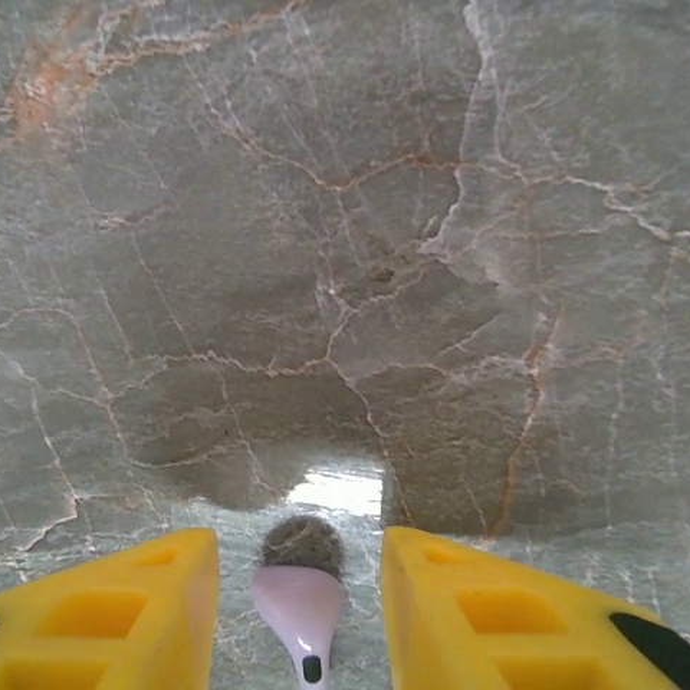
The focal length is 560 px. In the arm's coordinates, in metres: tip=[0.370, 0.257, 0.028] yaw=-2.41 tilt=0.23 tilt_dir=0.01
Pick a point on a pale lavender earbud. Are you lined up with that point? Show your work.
Pale lavender earbud: pixel (299, 600)
Spot straight below the gripper: (308, 520)
Offset right in the picture ≈ -0.001 m
Offset up in the picture ≈ -0.013 m
Picture right, in the arm's axes = (cos(yaw), sin(yaw)) = (cos(-2.41), sin(-2.41)) = (-0.744, -0.668)
Picture up, in the arm's axes = (-sin(yaw), cos(yaw)) = (0.668, -0.744)
Move = offset right × picture right + offset up × picture up = -0.001 × (-0.744, -0.668) + (-0.013) × (0.668, -0.744) = (-0.008, 0.010) m
Target = tip + move = (0.370, 0.257) + (-0.008, 0.010) = (0.362, 0.267) m
Distance to move = √((-0.008)² + 0.010²) = 0.013 m
Lined up (within 0.02 m)? 0.013 < 0.02, so yes
